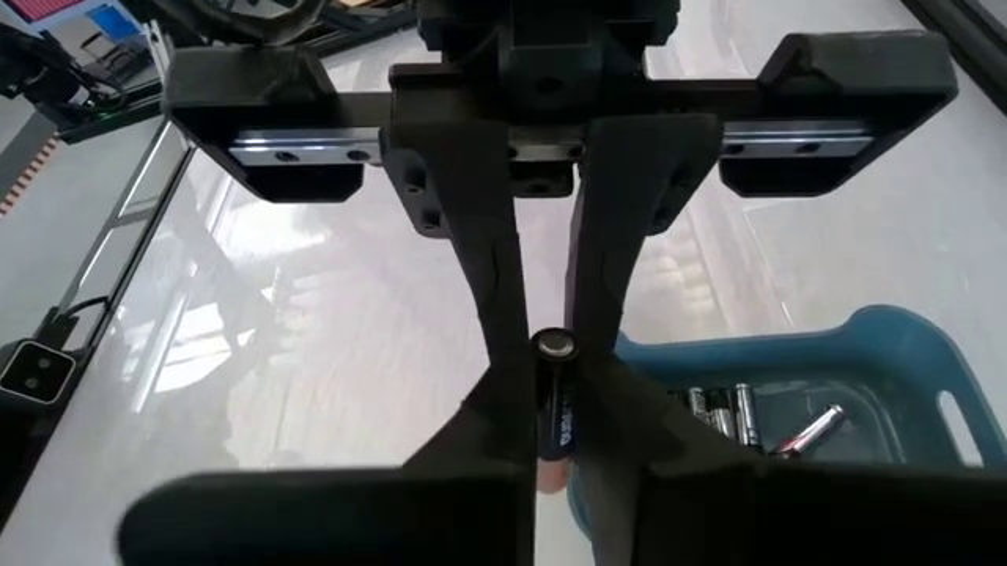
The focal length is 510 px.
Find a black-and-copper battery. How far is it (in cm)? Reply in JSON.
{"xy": [554, 343], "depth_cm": 10.1}
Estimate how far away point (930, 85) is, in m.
0.11
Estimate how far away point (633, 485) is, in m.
0.06
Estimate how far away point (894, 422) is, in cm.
23.7
